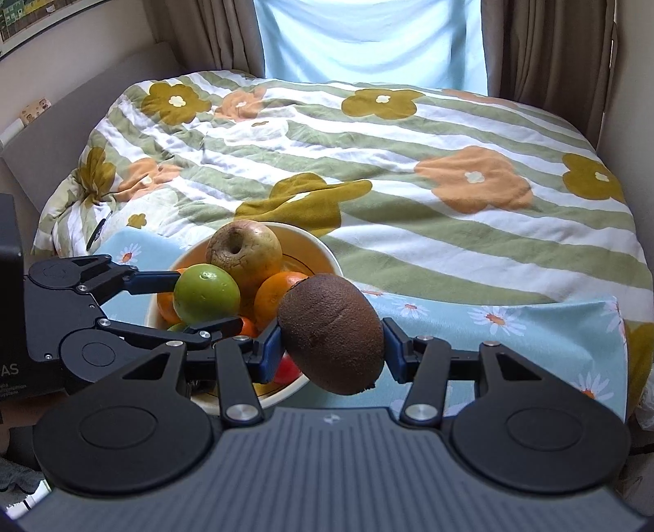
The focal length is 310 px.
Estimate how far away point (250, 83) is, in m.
1.257
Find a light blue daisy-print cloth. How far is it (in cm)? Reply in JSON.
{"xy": [577, 340], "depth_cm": 21.2}
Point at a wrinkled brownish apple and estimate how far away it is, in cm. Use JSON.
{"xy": [244, 248], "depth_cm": 26.0}
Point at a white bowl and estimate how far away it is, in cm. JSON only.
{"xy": [305, 253], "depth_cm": 29.9}
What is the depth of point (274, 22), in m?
1.217
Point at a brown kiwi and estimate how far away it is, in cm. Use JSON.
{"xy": [332, 335], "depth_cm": 11.8}
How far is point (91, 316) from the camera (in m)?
0.131
